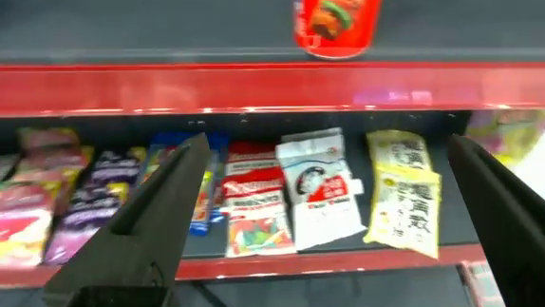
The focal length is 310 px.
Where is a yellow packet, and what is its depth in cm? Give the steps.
Location: (404, 188)
Opposite edges: (373, 203), (438, 215)
Apparent size = sqrt((438 - 373)^2 + (215 - 203)^2) = 66 px
Actual size: about 12.9 cm
Distance = focal length * actual size / apparent size = 310 * 12.9 / 66 = 60.6 cm
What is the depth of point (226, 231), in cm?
59.7
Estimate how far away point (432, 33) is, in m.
0.277
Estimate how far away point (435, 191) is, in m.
0.646
